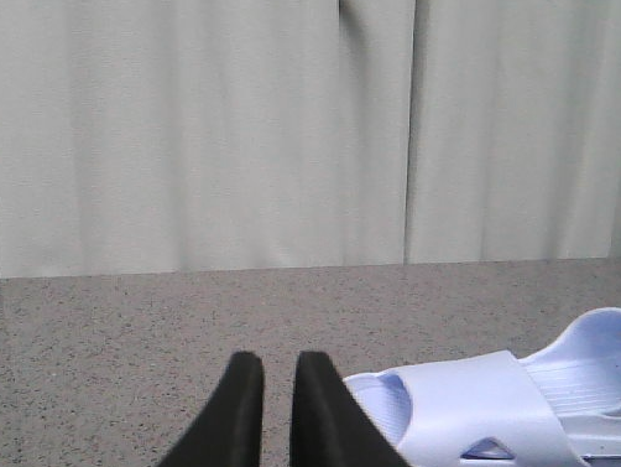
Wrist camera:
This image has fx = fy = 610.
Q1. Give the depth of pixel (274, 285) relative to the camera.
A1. Approximately 626mm.

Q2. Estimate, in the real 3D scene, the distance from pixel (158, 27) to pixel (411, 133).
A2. Approximately 277mm.

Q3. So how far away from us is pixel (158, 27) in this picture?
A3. Approximately 570mm.

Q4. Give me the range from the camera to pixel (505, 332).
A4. Approximately 557mm.

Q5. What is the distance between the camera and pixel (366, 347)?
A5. Approximately 516mm.

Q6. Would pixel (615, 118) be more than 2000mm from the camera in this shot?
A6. No.

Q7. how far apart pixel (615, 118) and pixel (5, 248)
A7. Approximately 666mm.

